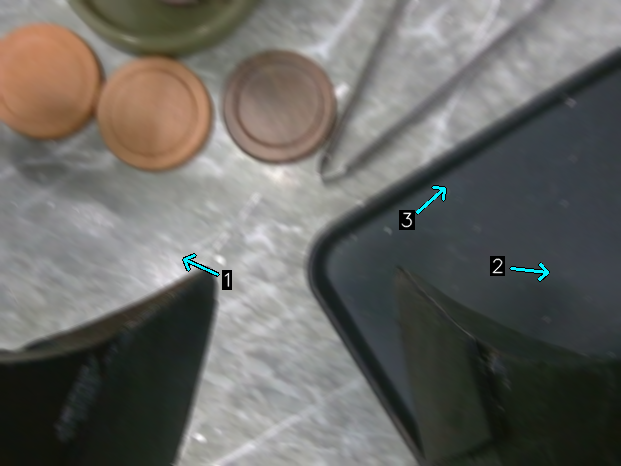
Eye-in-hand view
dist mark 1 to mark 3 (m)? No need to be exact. It's about 0.22 metres.
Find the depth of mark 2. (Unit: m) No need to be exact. Mark 2 sits about 0.31 metres away.
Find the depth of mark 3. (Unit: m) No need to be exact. 0.31 metres, roughly.
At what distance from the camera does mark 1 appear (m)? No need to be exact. It's about 0.30 metres away.
